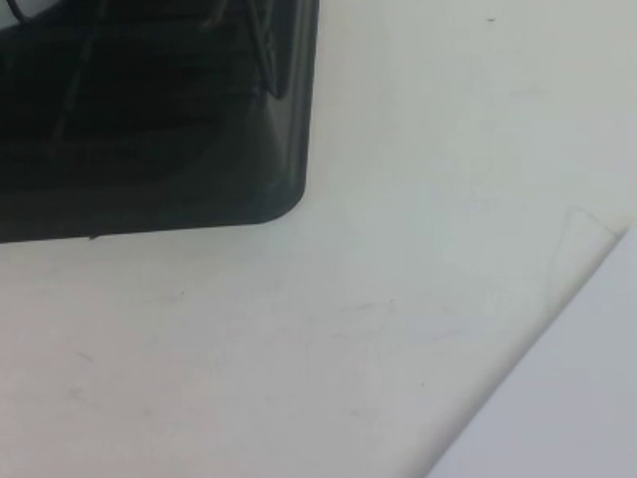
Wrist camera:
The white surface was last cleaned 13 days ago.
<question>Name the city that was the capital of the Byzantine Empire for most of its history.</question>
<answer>Constantinople was the capital of the Byzantine Empire for most of its history.</answer>
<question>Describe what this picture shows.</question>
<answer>The rounded corner of a dark tray sits on a scuffed white surface, with the edge of a plain pale sheet at the lower right.</answer>
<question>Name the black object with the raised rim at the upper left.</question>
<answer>A black tray</answer>
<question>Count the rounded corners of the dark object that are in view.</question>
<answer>One</answer>
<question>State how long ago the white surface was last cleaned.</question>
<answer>The white surface was last cleaned 13 days ago.</answer>
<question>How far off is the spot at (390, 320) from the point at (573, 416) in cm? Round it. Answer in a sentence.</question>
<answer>The point at (573, 416) and the spot at (390, 320) sit about 6cm from each other.</answer>
